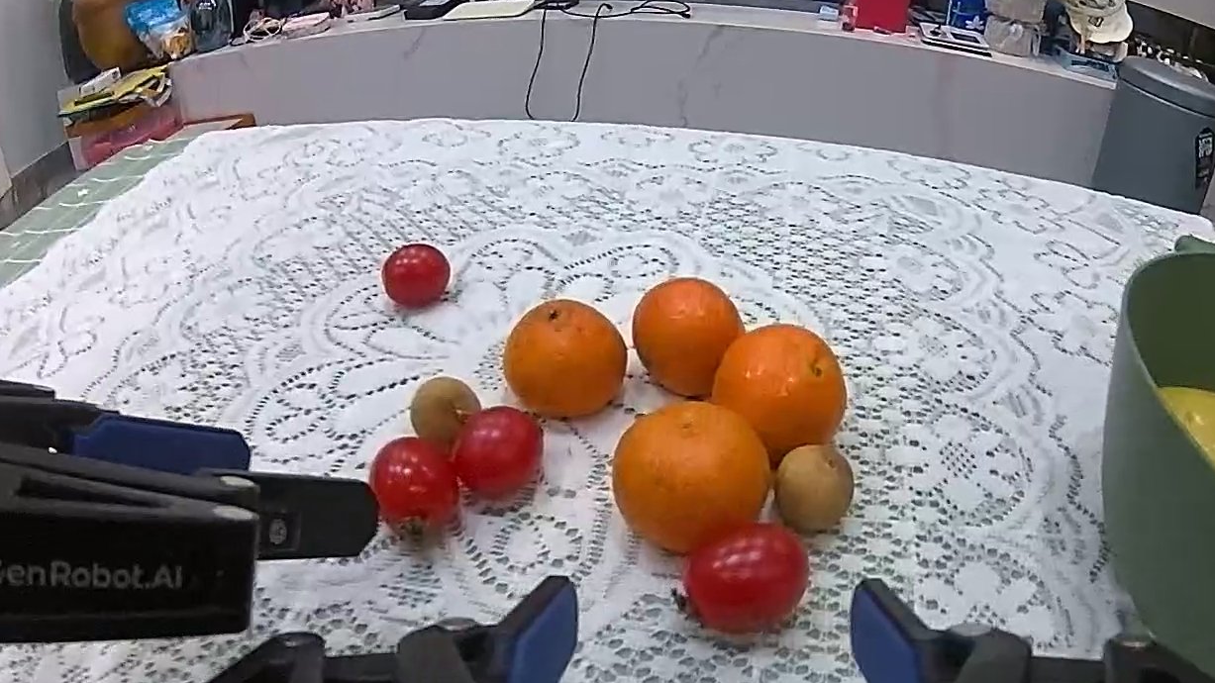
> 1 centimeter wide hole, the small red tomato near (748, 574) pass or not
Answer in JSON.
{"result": false}
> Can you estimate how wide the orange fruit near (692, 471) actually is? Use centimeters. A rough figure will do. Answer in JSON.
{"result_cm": 5}
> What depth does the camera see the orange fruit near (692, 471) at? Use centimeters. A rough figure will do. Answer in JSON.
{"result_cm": 21}
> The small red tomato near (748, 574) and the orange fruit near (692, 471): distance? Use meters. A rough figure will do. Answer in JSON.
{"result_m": 0.03}
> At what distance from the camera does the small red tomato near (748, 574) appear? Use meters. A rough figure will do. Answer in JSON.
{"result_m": 0.20}
